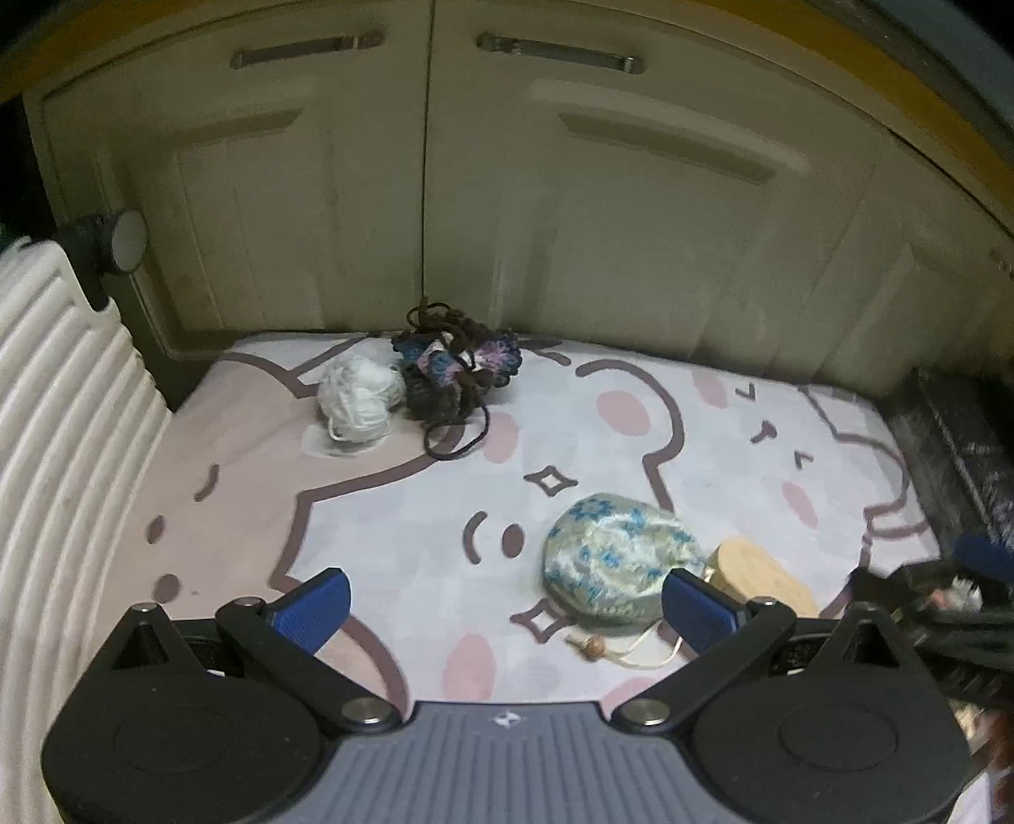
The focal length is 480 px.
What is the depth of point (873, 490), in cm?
37.1
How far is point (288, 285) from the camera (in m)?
0.36
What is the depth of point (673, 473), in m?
0.35
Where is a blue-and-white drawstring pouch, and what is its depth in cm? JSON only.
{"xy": [618, 574], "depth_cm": 25.7}
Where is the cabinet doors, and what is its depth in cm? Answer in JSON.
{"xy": [571, 210], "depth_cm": 31.4}
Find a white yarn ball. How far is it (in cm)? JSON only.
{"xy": [359, 400], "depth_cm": 30.7}
